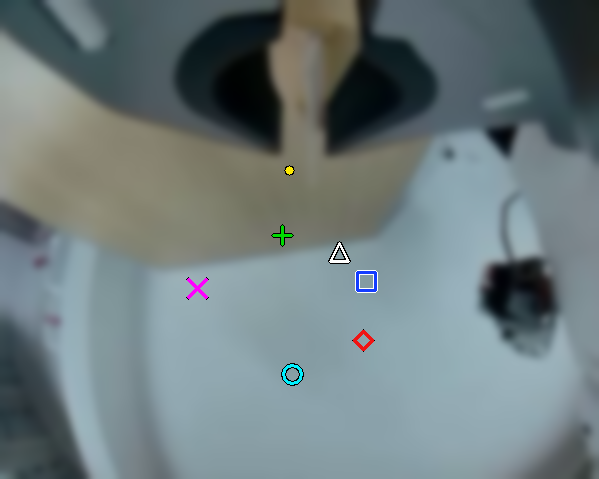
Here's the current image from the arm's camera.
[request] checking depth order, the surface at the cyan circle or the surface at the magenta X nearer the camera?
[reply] The surface at the cyan circle
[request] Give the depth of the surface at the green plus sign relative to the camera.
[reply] Approx. 556 mm
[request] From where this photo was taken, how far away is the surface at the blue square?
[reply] Approx. 630 mm
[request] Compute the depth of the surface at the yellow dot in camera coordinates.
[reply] Approx. 313 mm
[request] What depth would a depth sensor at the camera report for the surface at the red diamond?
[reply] Approx. 563 mm
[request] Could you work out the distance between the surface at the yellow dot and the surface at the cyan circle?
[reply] Approx. 647 mm
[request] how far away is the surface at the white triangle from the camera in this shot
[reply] Approx. 682 mm
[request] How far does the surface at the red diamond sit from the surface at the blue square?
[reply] Approx. 211 mm
